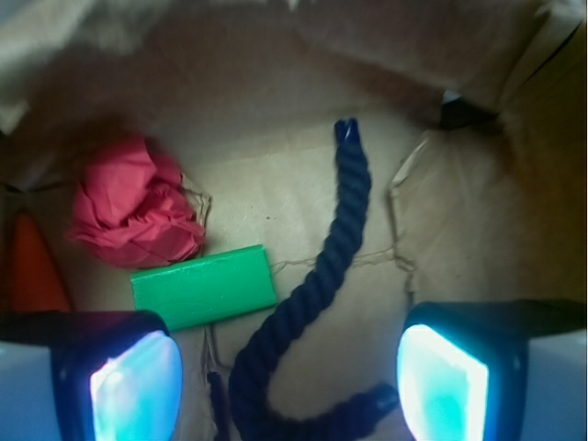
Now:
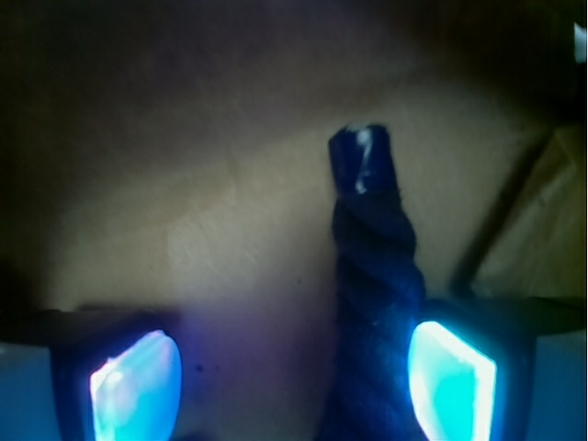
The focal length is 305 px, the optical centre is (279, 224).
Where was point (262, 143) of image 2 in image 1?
[301, 128]
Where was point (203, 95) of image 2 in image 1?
[281, 104]
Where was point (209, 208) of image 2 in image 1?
[276, 152]
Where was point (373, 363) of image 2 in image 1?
[341, 220]
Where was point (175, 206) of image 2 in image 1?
[261, 149]
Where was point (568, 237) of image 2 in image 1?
[433, 182]
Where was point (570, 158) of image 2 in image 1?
[435, 148]
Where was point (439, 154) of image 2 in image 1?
[375, 141]
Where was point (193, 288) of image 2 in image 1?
[266, 185]
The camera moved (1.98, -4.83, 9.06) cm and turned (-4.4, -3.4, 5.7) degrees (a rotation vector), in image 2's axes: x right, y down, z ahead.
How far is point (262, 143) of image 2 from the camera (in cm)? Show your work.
Match in image 1: (301, 128)
Lens distortion: small
With the camera's turn undone = (301, 128) rotated by (4.4, 3.4, -5.7) degrees = (309, 98)
Parallax in x = 309 - 262 = 47 px
Pixels from centre = 309 - 279 = 30 px
Depth = (focal length * move right - pixels from centre * move ahead) / parallax = (305 * 1.98 - 30 * 9.06) / 47 = (603.9 - 271.8) / 47 = 332.1 / 47 = 7.1 cm
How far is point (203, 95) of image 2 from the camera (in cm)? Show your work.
Match in image 1: (281, 104)
Lens distortion: small
With the camera's turn undone = (281, 104) rotated by (4.4, 3.4, -5.7) degrees = (286, 75)
Parallax in x = 286 - 203 = 83 px
Pixels from centre = 286 - 279 = 7 px
Depth = (focal length * move right - pixels from centre * move ahead) / parallax = (305 * 1.98 - 7 * 9.06) / 83 = (603.9 - 63.42) / 83 = 540.48 / 83 = 6.5 cm
